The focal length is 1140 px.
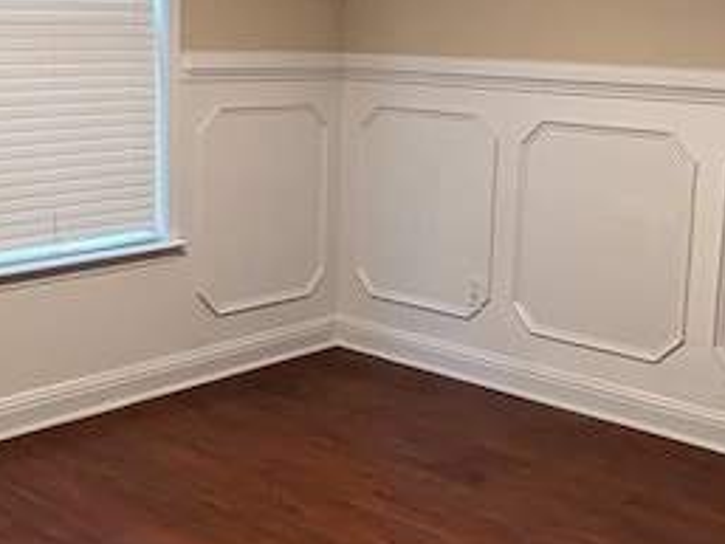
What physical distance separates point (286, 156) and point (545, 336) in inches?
47.0

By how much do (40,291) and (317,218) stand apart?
1266 millimetres

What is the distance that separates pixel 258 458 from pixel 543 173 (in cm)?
141

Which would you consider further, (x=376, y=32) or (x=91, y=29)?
(x=376, y=32)

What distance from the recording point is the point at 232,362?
4.34 meters

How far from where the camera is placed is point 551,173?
399 centimetres

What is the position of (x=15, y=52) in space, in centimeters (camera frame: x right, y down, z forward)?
(-107, -68, 347)

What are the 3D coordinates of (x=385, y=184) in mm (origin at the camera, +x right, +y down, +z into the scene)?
(89, -349, 4489)

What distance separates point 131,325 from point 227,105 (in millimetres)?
862

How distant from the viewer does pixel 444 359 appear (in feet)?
14.5

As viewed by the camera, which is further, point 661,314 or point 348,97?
point 348,97

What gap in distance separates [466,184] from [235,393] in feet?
3.75

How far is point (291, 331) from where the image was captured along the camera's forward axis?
4563 millimetres

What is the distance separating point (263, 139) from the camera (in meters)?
4.25

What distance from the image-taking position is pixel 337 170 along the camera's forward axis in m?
4.58

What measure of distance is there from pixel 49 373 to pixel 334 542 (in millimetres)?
1254

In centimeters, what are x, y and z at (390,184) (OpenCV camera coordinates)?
(11, -35, 447)

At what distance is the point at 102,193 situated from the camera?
12.5 feet

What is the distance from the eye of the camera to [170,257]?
402 cm

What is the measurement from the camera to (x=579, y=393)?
13.3ft

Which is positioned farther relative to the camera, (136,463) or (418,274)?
(418,274)
